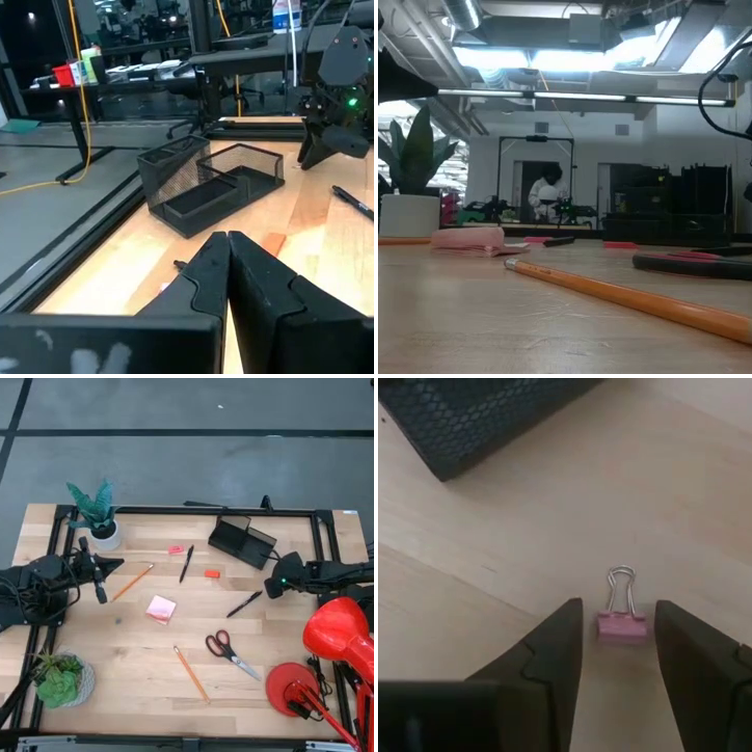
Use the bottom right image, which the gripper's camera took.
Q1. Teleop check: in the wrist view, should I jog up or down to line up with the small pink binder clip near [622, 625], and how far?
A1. 0.001 metres down

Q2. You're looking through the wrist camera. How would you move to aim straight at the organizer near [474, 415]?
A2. 0.046 metres left / 0.062 metres up

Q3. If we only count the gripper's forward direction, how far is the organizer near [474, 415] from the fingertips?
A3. 0.019 metres

